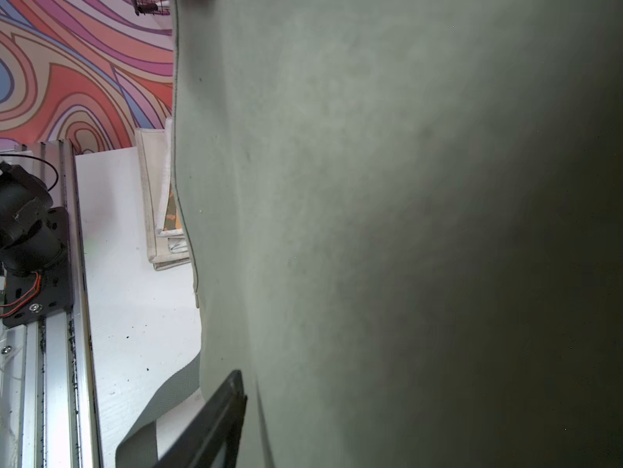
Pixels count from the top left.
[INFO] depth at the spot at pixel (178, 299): 16.5 inches
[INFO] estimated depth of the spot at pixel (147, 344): 14.8 inches
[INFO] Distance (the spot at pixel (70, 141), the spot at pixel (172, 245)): 15.8 inches
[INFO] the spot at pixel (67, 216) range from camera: 18.8 inches
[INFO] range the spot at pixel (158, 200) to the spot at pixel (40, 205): 5.8 inches
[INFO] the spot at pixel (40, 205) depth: 14.5 inches
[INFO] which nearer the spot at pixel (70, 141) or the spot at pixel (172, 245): The spot at pixel (172, 245)
